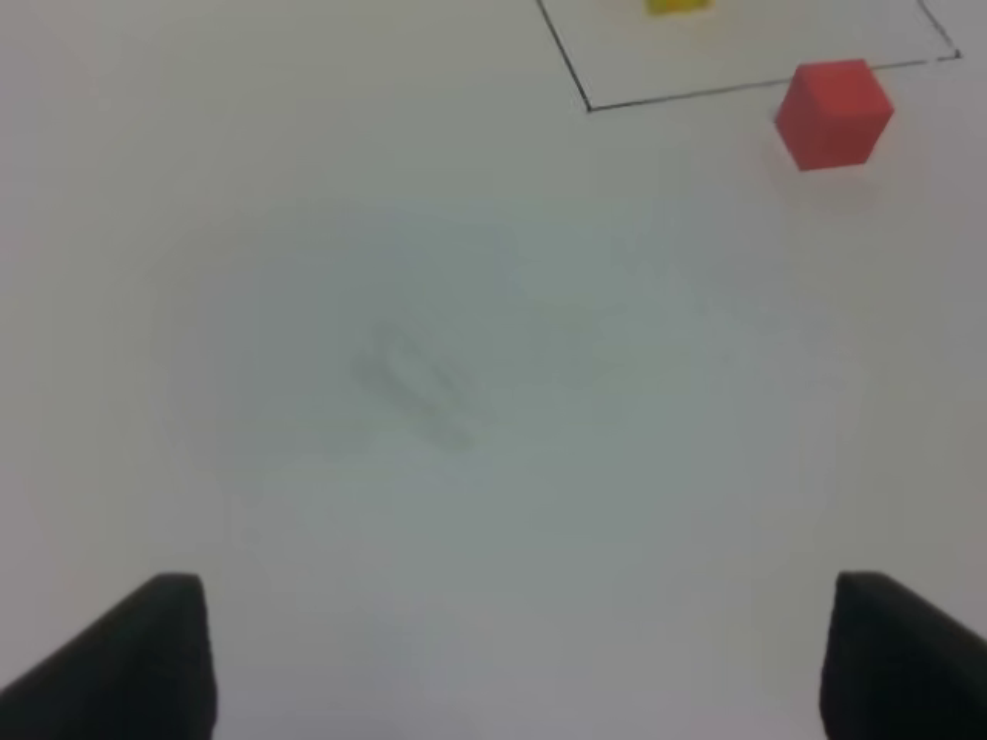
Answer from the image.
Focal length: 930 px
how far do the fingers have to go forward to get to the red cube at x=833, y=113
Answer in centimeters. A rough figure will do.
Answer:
Close to 35 cm.
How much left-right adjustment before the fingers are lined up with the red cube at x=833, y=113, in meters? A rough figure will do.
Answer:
I'd say 0.15 m to the right.
